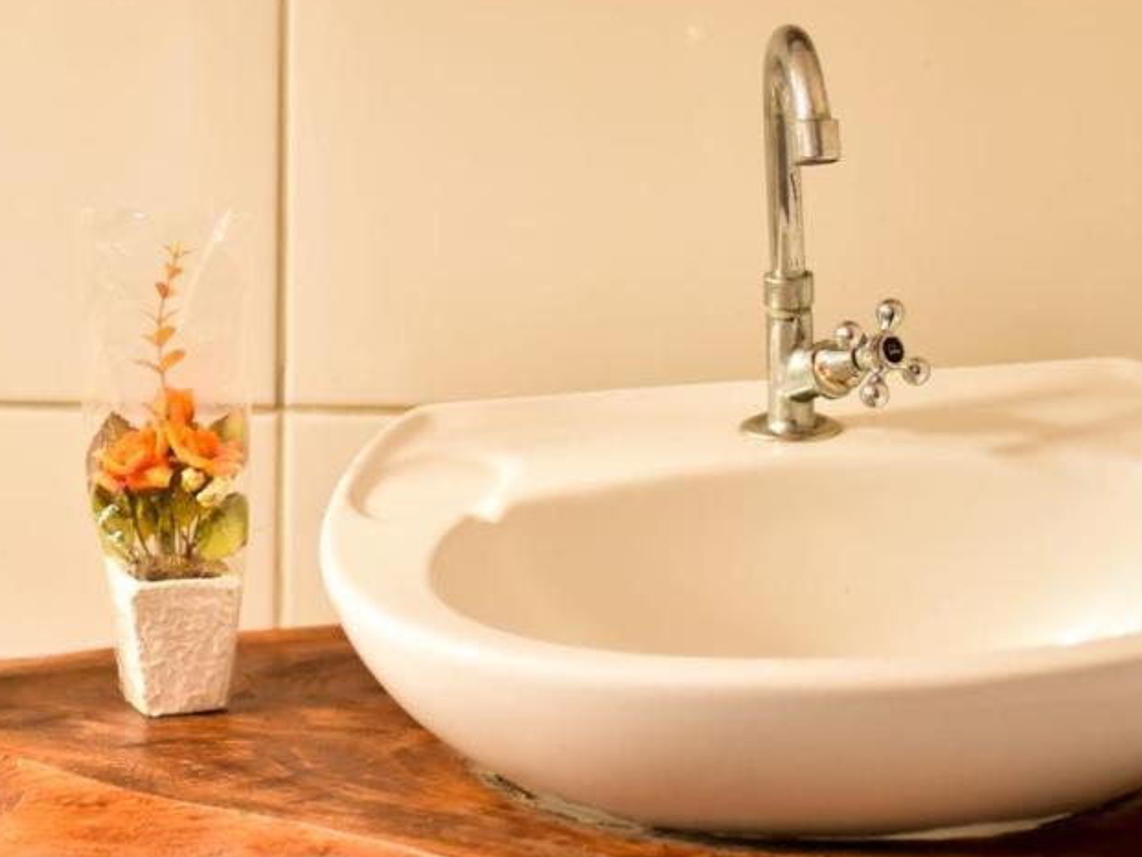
Prompt: In three-dimensional space, how far apart are the artificial flower arrangement at (170, 528) and the curved faucet spout at (791, 273)?
a) 0.2 feet
b) 1.0 feet
c) 0.5 feet
Response: b

Prompt: What's the length of the vector from the white ceramic pot at (175, 640) to point (300, 258)?
a) 1.3 feet
b) 0.7 feet
Response: b

Prompt: Depth to the curved faucet spout at (791, 273), please.
a) 4.3 feet
b) 6.5 feet
c) 9.9 feet
Response: a

Prompt: the depth at the artificial flower arrangement?
a) 2.8 feet
b) 6.3 feet
c) 4.2 feet
Response: c

Prompt: what's the real distance point (850, 578) to point (52, 460)
a) 0.9 feet
b) 1.3 feet
Response: b

Prompt: Please tell me the depth of the white ceramic pot as seen from the camera.
a) 14.5 feet
b) 4.2 feet
c) 2.3 feet
d) 7.8 feet
Response: b

